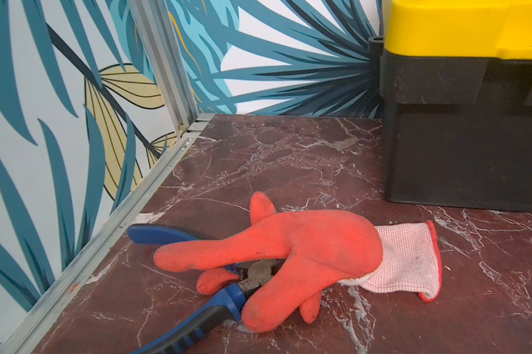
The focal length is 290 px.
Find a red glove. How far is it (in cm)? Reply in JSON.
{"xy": [328, 243], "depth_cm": 21.5}
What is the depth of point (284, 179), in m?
0.321
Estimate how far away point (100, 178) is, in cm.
34.9
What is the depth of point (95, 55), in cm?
33.3
